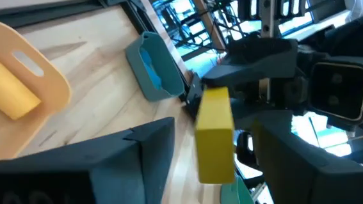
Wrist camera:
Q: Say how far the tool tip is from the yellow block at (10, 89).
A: about 20.8 cm
